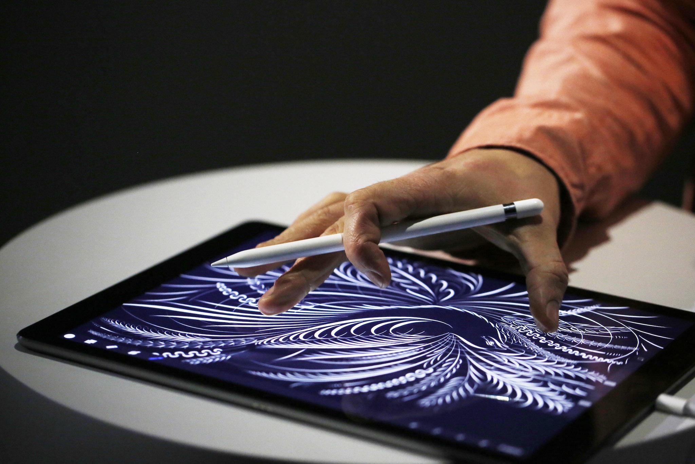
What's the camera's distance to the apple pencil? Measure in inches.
21.8 inches.
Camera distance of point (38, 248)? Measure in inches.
25.7 inches.
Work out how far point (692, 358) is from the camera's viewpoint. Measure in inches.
19.6 inches.
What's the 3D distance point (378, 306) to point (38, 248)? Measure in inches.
8.9 inches.
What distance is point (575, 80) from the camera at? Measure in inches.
28.2 inches.
